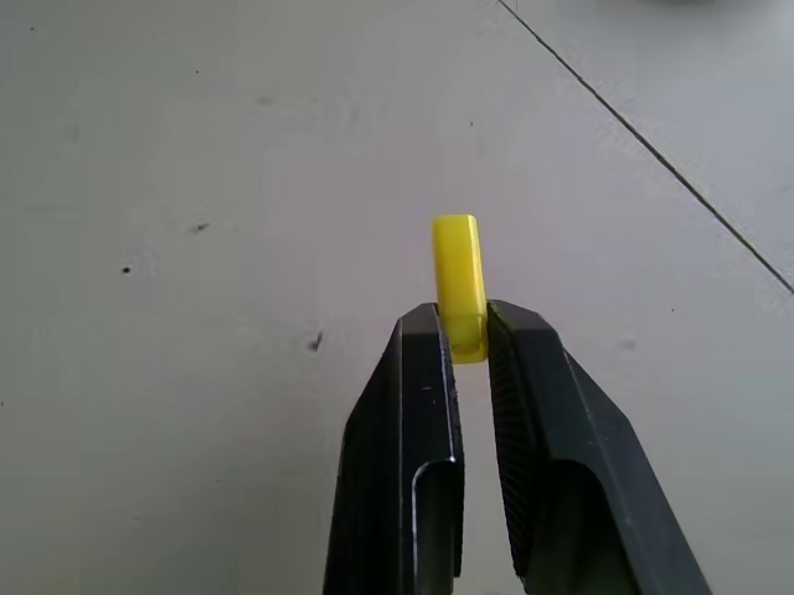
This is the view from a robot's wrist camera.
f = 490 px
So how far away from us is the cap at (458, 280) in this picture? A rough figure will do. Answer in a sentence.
From where the picture was taken, the cap at (458, 280) is about 4 inches away.
